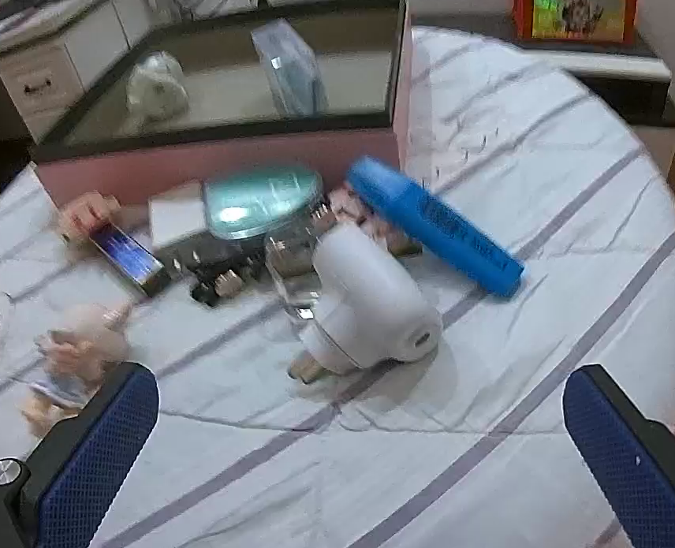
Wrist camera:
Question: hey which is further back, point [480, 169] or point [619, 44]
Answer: Point [619, 44].

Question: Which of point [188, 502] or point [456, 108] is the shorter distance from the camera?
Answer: Point [188, 502].

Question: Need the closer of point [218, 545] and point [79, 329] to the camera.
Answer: Point [218, 545].

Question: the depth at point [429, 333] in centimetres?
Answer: 20.3 centimeters.

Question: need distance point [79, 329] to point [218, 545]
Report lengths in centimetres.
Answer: 12.4 centimeters.

